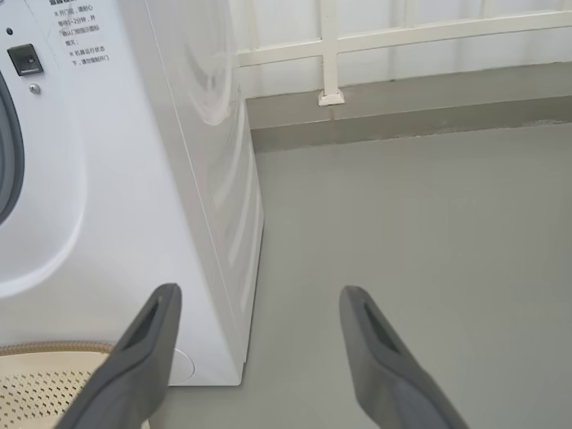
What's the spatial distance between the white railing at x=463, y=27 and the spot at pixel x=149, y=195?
Roughly 100.3 centimeters.
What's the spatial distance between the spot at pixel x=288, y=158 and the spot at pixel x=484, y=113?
Roughly 47.8 centimeters.
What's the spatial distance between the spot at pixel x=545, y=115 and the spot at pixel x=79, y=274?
Roughly 107.7 centimeters.
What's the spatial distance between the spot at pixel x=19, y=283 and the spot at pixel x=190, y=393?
Roughly 26.5 centimeters.
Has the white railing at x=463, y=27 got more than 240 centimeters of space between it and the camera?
Nope.
